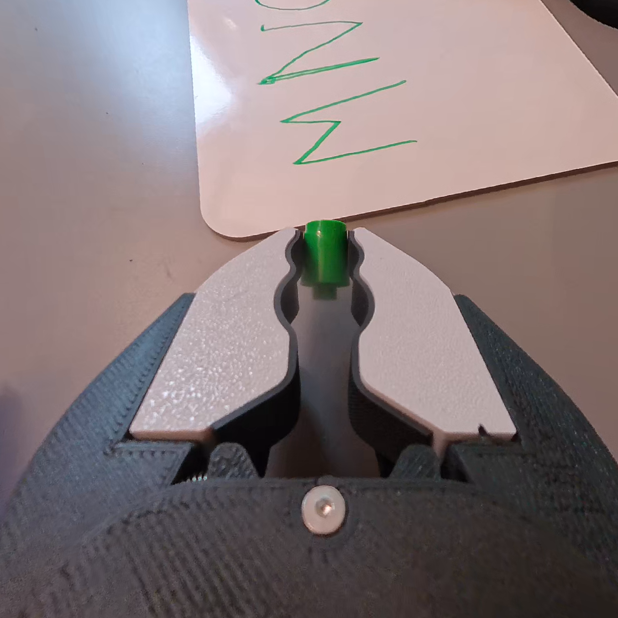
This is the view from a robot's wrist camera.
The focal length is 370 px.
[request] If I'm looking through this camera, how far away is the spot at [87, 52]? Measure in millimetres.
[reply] 228 mm
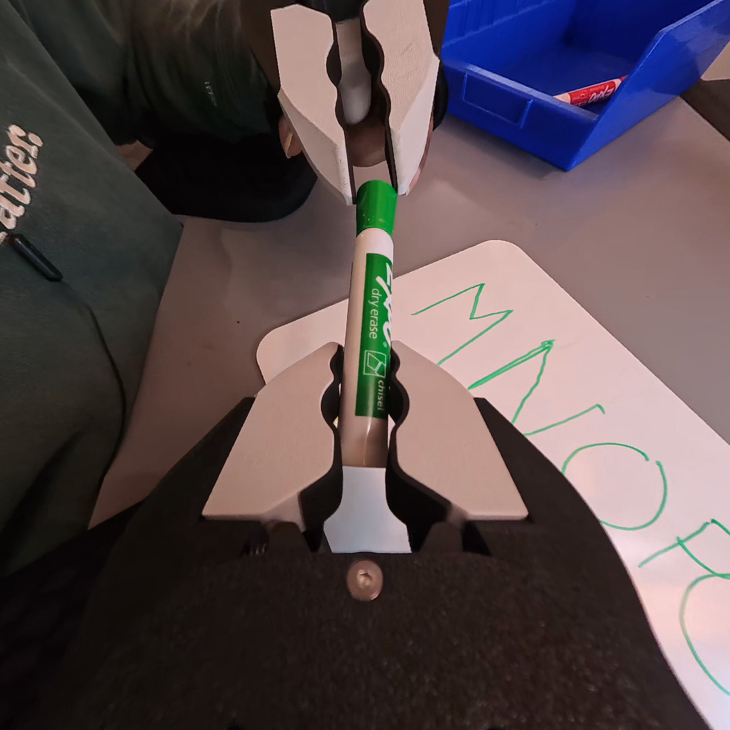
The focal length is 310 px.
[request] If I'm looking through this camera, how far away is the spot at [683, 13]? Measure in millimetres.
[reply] 351 mm
